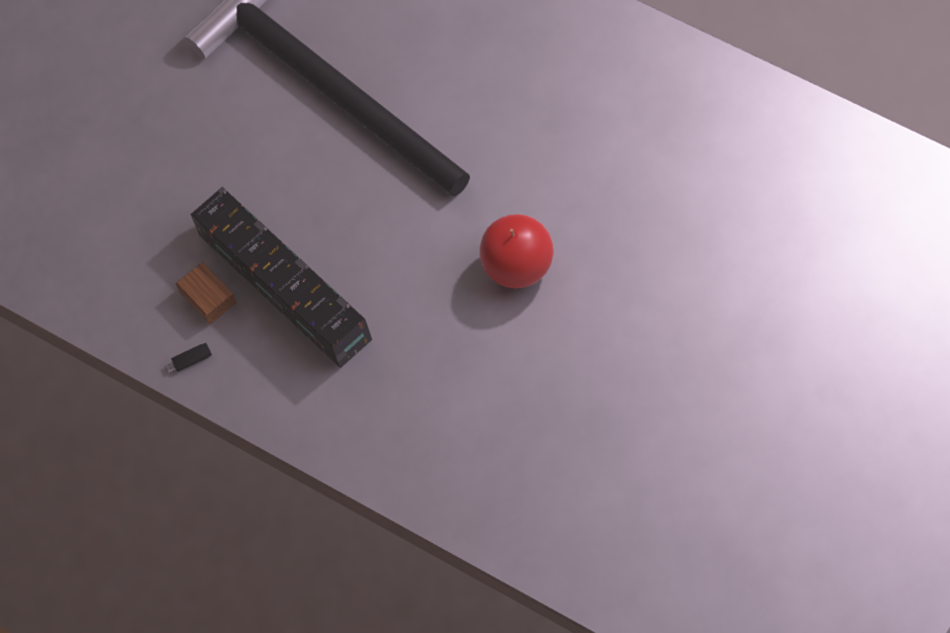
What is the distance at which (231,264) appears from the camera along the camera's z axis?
2871mm

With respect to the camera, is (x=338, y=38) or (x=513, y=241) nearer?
(x=513, y=241)

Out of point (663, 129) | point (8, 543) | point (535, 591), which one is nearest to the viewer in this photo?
point (535, 591)

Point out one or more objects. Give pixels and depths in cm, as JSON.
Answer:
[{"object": "block", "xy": [206, 293], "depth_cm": 284.2}]

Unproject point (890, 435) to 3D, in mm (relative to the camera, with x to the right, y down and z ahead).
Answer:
(351, 101, 2730)

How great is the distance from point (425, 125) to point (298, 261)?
191mm

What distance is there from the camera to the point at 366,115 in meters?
2.899

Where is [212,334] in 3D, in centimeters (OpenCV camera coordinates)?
(-23.2, 1.6, 284.7)

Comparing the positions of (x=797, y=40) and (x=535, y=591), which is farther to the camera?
(x=797, y=40)

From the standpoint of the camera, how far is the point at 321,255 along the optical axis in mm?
2869

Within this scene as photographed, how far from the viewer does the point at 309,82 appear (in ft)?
9.640

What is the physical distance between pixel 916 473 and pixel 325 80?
0.647m

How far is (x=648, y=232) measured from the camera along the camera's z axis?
284.0 centimetres

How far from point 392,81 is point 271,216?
0.558ft

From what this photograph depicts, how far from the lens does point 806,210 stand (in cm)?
283.2

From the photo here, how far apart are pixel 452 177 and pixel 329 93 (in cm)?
15.0

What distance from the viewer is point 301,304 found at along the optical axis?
2801mm

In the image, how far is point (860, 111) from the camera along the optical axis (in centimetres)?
286.8
